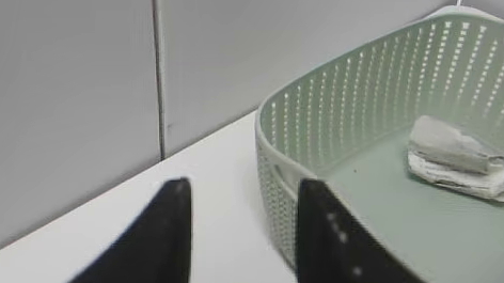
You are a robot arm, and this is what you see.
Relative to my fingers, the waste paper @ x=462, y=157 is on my right.
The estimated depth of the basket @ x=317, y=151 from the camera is 34.9 cm.
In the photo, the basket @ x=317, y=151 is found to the right of the gripper.
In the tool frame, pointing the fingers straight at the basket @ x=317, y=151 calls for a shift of 5.3 cm right and 9.5 cm down.
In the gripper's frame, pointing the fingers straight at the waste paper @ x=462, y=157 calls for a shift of 14.8 cm right and 9.8 cm down.
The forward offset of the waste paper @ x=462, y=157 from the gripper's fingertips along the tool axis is 20.7 cm.
